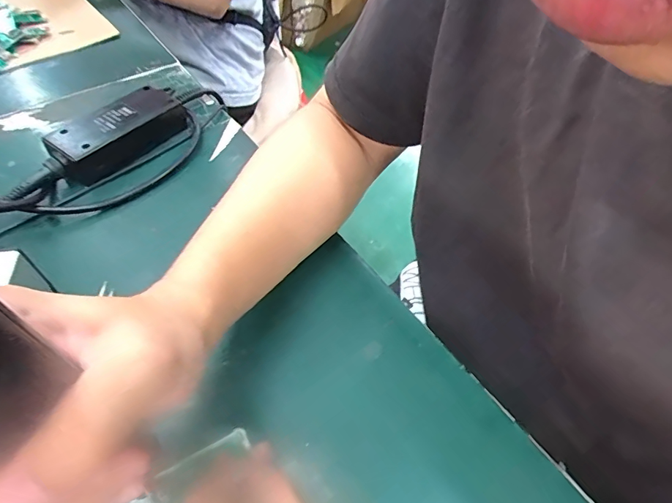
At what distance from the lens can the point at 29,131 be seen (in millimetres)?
437

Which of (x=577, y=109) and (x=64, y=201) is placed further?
(x=64, y=201)

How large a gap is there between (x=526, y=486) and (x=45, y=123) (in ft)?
1.709

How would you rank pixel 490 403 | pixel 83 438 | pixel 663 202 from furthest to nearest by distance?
pixel 490 403 > pixel 663 202 > pixel 83 438

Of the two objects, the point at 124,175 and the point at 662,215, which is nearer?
the point at 662,215

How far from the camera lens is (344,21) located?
6.130ft

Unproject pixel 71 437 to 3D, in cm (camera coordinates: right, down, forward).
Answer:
(-7.7, 5.4, 12.7)

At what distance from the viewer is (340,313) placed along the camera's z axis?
314 mm

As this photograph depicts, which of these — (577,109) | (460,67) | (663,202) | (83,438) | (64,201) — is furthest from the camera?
(64,201)

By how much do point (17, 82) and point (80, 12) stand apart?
0.662ft

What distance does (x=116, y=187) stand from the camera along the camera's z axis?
15.18 inches

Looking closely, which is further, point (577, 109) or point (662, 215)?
point (577, 109)

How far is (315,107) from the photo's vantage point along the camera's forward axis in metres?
0.351

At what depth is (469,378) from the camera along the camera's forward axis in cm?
28.8

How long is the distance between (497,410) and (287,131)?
24.0 centimetres

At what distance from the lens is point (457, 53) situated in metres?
0.248

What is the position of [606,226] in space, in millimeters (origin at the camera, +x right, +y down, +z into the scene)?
(121, -11, 197)

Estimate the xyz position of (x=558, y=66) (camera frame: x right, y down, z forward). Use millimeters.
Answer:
(106, -88, 209)

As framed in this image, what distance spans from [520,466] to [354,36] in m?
0.297

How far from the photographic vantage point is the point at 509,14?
0.224 m

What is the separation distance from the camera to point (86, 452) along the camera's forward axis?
12.9 centimetres

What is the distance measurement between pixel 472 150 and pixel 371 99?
91 mm
